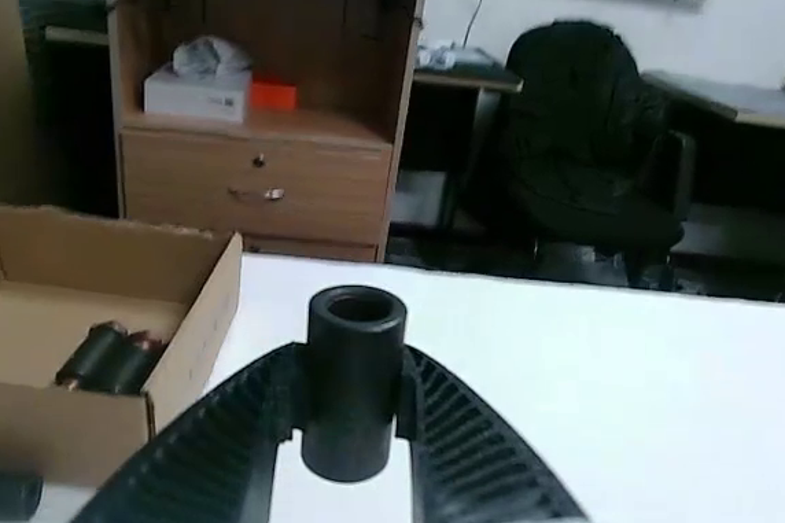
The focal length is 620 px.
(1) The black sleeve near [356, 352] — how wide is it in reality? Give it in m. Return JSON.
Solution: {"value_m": 0.019}
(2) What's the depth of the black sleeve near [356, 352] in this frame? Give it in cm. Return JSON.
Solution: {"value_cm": 12.2}
